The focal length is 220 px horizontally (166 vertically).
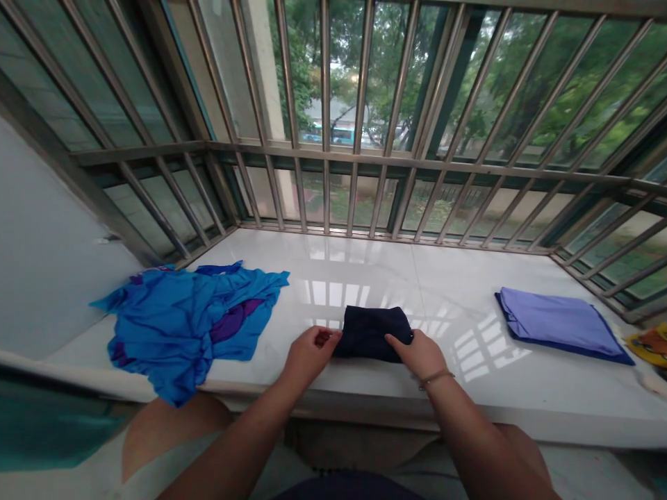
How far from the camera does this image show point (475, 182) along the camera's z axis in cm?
69.8

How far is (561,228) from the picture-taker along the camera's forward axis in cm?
78.3

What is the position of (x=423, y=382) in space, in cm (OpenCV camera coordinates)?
(15.9, 30.5, 37.1)

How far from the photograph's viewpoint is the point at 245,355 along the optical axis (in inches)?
20.42

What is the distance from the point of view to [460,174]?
68.3 centimetres

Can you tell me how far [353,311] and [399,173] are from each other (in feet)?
2.073

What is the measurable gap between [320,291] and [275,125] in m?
1.871

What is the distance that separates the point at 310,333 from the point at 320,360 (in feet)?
0.232

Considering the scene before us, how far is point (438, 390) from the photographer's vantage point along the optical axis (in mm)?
344

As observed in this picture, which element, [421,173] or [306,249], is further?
[306,249]

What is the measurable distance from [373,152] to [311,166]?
0.760 ft

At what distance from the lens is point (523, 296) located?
0.606m

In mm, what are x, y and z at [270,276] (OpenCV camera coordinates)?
(-193, 110, 724)

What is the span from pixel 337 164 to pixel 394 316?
680mm

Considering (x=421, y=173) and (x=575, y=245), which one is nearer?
(x=421, y=173)

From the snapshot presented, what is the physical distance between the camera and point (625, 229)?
0.627m

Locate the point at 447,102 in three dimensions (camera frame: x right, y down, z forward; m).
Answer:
(0.327, -0.564, 0.561)

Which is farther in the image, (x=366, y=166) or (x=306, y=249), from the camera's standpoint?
(x=306, y=249)

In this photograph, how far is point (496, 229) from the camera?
0.811 meters

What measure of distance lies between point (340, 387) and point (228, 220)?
2.979 ft

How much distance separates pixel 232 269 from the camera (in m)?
0.769
